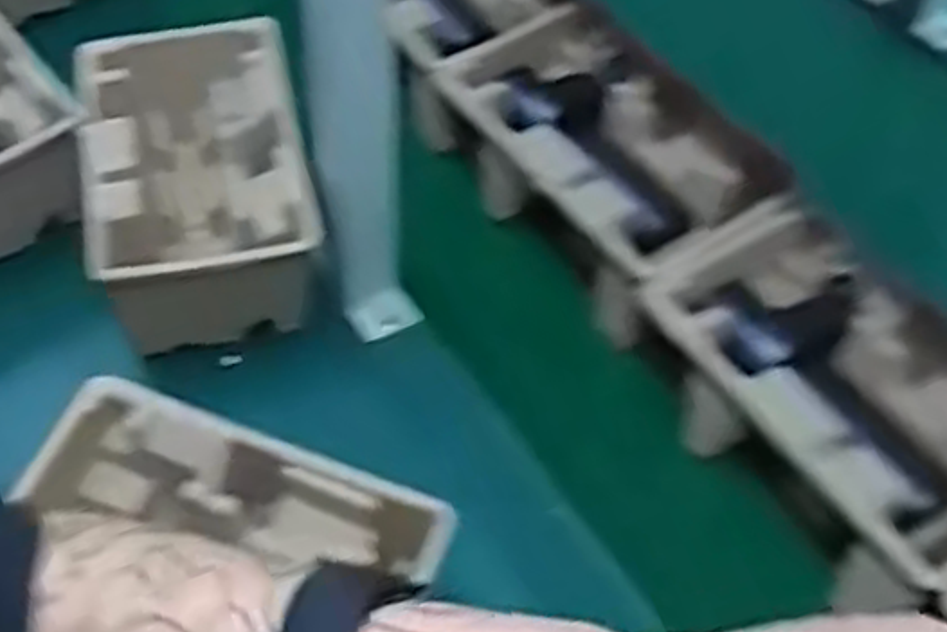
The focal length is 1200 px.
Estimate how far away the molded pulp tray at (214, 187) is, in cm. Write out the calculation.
Edges: (199, 26), (199, 349)
True span ≈ 22.9 cm
Span in the image = 349 − 26 = 323 px
Depth = focal length × true span / span in the image = 1200 × 22.9 / 323 = 85.1 cm
